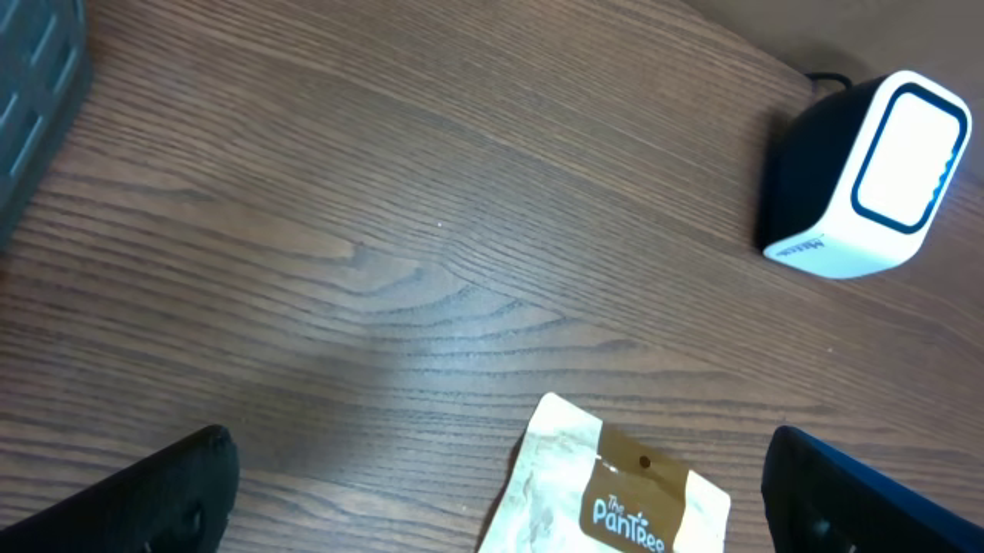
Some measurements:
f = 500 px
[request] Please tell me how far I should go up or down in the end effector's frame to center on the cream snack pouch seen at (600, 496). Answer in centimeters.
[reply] Move the gripper 16.7 cm down.
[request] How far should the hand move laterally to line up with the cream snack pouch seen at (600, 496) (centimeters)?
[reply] It comes to 6.2 cm right.
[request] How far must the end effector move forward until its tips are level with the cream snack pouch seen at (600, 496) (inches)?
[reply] Estimated 5.1 in.
